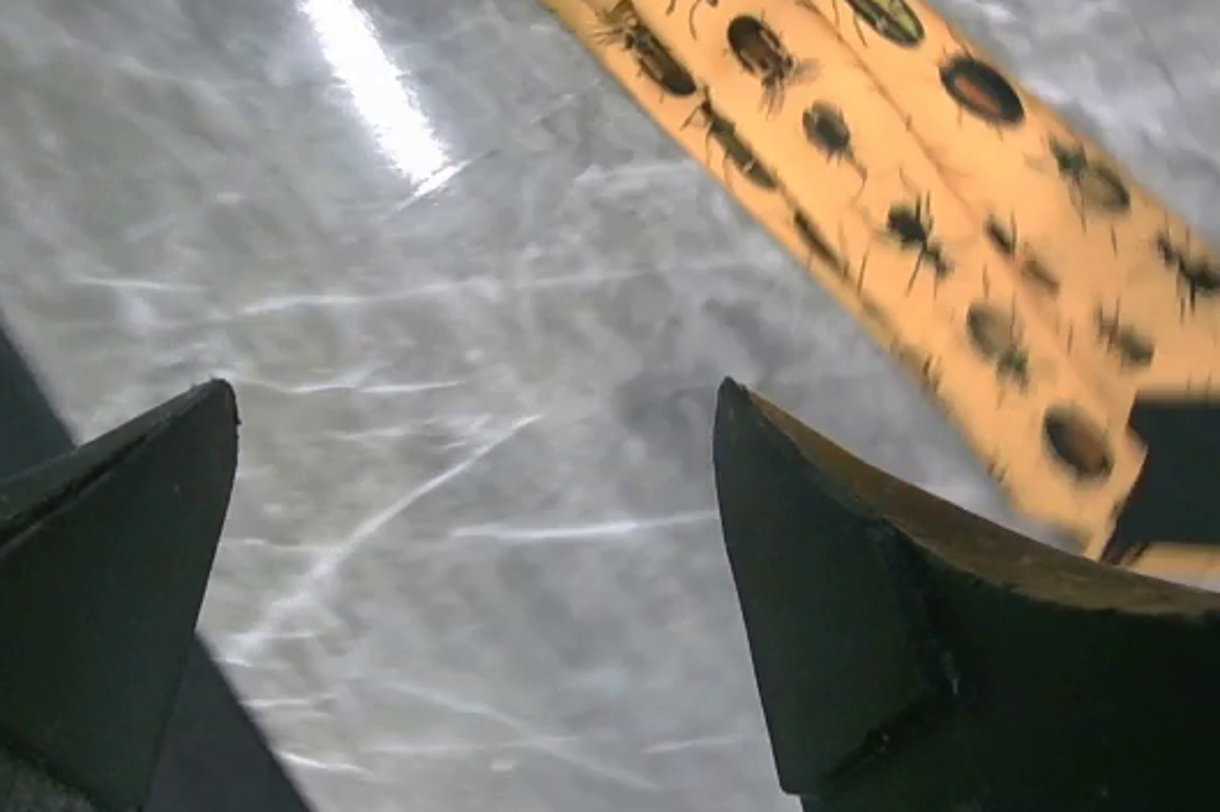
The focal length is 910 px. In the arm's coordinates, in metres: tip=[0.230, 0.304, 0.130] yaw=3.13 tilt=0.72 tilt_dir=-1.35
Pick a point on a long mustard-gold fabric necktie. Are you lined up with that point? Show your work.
Long mustard-gold fabric necktie: at (1034, 287)
Spot straight below the gripper: (575, 282)
Gap right in the picture ≈ 0.123 m
Gap up in the picture ≈ 0.002 m
Picture right, in the arm's axes = (cos(yaw), sin(yaw)) = (cos(3.13), sin(3.13)) = (-1.000, 0.012)
Picture up, in the arm's axes = (-sin(yaw), cos(yaw)) = (-0.012, -1.000)
Move = gap right * picture right + gap up * picture up = 0.123 * (-1.000, 0.012) + 0.002 * (-0.012, -1.000) = (-0.123, -0.001) m
New position = tip + move = (0.230, 0.304) + (-0.123, -0.001) = (0.107, 0.303) m
Length of the move = sqrt((-0.123)^2 + (-0.001)^2) = 0.123 m
Lined up (within 0.02 m)? 0.123 >= 0.02, so no
